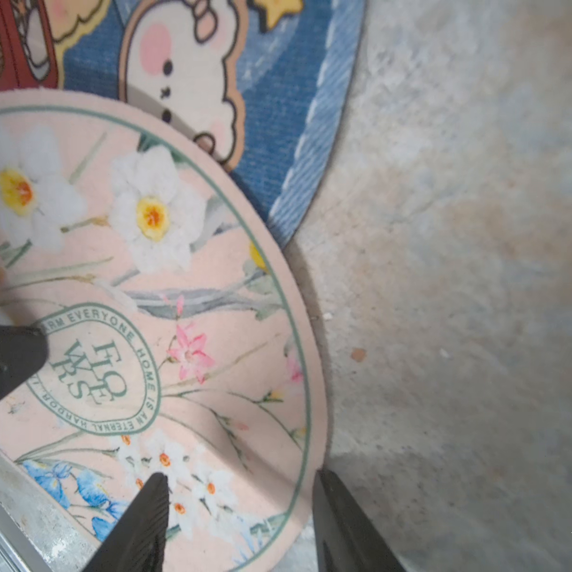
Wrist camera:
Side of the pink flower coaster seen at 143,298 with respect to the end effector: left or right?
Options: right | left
left
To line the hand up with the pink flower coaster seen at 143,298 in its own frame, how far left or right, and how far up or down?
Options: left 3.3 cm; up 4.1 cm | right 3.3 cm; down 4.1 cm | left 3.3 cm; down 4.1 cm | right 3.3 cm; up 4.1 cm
left 3.3 cm; up 4.1 cm
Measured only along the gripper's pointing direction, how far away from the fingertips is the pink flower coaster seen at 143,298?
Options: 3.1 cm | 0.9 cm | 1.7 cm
3.1 cm
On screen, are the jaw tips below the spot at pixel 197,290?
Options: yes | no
yes
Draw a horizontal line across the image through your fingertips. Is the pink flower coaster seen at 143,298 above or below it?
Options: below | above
above
